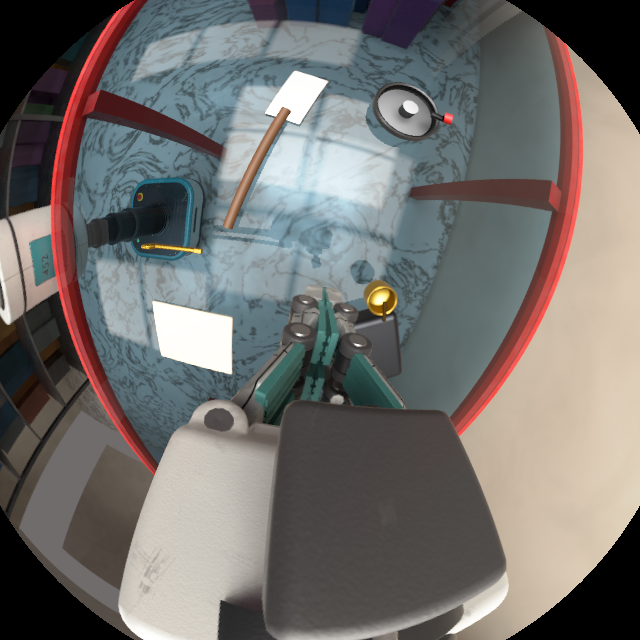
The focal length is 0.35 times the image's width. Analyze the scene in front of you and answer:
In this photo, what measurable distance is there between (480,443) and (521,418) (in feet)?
0.753

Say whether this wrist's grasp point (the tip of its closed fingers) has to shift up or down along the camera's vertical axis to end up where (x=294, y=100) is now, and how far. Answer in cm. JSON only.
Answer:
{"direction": "up", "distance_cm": 30.5}

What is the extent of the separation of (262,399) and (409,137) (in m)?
0.328

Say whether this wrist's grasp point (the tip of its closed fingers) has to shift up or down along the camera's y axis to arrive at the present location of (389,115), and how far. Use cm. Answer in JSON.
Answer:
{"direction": "up", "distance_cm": 28.2}

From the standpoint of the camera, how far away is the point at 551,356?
0.450 m

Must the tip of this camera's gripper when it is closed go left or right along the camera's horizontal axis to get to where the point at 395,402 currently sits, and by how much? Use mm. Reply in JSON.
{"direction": "right", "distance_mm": 27}

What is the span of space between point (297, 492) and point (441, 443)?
24 millimetres

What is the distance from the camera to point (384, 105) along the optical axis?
0.634 feet

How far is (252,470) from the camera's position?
37mm

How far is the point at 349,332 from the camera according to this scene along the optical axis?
107mm

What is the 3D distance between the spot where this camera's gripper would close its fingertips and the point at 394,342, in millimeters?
221

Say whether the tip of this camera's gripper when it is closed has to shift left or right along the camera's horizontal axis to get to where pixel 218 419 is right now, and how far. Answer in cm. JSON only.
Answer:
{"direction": "left", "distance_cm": 2.3}

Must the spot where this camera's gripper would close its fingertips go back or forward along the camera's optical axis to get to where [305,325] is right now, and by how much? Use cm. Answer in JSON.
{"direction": "back", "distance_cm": 5.1}

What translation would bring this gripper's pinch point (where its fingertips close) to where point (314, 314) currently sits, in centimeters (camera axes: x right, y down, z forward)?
(-0.1, -0.8, -3.8)

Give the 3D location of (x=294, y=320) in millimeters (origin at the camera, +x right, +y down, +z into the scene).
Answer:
(-13, 0, 112)

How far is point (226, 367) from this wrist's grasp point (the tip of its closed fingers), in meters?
0.322

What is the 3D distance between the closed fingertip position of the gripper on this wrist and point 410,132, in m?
0.298

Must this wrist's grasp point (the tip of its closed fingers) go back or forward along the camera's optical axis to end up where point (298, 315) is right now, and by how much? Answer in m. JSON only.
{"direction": "back", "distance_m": 0.033}

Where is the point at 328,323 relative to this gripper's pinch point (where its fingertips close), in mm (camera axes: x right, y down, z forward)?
(6, -3, -38)

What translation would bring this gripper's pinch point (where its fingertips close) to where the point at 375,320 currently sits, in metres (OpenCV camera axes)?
(0.083, -0.004, 0.168)
